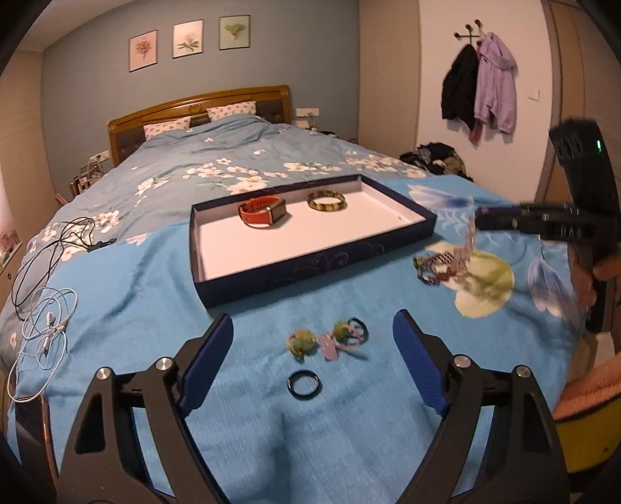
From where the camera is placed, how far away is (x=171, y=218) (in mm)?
469

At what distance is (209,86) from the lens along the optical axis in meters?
1.672

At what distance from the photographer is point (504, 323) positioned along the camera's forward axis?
17.2 cm

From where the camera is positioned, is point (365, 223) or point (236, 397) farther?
point (365, 223)

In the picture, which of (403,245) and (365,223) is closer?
(403,245)

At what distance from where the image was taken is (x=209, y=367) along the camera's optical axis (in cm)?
8.0

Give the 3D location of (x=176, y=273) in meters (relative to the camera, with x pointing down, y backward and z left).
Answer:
(0.026, -0.239, 0.156)

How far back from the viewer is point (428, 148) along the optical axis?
156.5cm

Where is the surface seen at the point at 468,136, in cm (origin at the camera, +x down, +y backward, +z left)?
(-84.6, -134.9, -115.2)

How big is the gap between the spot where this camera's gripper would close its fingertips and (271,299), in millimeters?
92

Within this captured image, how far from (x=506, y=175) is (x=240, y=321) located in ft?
5.829

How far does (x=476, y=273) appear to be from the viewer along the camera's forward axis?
0.236 metres

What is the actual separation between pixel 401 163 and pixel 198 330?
3.379 feet

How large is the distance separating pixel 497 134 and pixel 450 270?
5.308 feet

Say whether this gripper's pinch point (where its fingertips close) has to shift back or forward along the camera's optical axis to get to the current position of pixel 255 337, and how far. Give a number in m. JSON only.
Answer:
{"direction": "forward", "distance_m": 0.048}

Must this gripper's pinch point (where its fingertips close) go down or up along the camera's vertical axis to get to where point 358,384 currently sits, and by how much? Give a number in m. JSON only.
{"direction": "down", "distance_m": 0.058}

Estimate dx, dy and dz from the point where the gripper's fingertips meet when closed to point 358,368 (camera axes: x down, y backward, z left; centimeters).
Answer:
(5.1, -2.5, -3.3)

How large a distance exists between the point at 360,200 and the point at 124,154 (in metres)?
2.291

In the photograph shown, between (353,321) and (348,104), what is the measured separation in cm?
275.6

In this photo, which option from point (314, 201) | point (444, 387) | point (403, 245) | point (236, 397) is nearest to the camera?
point (444, 387)

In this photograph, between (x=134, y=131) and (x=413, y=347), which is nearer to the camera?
(x=413, y=347)

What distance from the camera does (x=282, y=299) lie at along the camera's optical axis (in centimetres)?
21.4

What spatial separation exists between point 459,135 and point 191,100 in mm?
2277

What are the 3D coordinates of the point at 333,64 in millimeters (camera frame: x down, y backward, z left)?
(-1989, -1978, -212)

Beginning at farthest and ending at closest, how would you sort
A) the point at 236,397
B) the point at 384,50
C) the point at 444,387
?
the point at 384,50, the point at 236,397, the point at 444,387

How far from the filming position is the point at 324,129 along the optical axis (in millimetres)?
2395

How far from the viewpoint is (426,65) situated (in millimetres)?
1388
